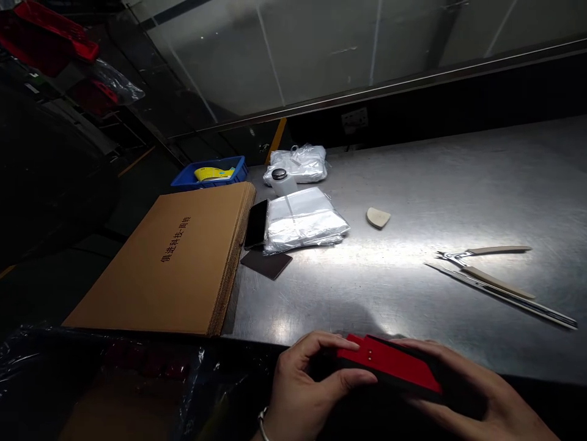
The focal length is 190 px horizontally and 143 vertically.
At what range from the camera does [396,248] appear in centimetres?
39.9

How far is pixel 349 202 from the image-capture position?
0.504m

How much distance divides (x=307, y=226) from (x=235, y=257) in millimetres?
187

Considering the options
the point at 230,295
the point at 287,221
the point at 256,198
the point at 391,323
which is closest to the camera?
the point at 391,323

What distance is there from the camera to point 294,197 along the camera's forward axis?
50.8 cm

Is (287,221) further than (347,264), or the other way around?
(287,221)

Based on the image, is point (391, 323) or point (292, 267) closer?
point (391, 323)

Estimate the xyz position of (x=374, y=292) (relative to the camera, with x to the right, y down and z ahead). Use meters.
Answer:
(0.137, 0.164, 0.347)

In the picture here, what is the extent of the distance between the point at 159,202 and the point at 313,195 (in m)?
0.493

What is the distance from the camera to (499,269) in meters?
0.347

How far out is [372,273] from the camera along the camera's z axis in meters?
0.370

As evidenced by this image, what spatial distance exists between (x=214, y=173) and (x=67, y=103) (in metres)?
3.107

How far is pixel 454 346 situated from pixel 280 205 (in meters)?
0.433

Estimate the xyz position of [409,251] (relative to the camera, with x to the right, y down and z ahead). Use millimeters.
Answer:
(217, 77, 391)

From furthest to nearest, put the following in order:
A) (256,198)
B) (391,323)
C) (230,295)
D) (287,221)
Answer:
(256,198)
(287,221)
(230,295)
(391,323)

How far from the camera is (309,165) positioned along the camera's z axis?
57.1cm

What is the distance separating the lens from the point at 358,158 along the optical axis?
628 millimetres

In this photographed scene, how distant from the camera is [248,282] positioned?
1.306ft

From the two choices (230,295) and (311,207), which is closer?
(230,295)

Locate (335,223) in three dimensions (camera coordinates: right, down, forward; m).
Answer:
(0.090, 0.007, 0.432)

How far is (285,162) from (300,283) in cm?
46.1

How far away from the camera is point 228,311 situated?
363mm

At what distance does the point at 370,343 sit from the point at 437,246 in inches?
10.95
